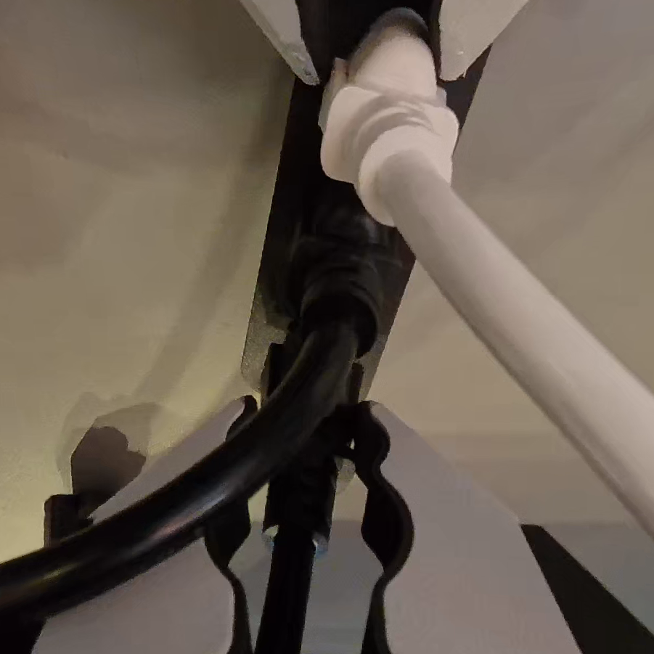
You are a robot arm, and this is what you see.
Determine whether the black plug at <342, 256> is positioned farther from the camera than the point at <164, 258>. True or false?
false
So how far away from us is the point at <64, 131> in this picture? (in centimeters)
17.0
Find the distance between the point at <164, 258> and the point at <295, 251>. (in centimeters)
7.6
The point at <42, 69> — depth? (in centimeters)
16.4
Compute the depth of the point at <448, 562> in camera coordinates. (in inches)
3.2
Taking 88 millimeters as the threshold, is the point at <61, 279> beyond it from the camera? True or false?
true
